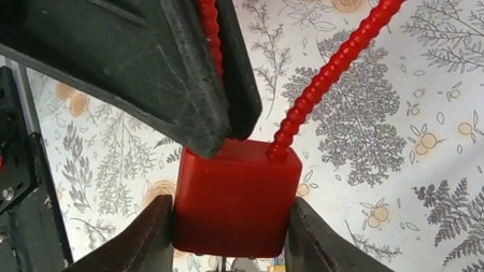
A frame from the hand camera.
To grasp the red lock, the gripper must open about 3.3 cm.
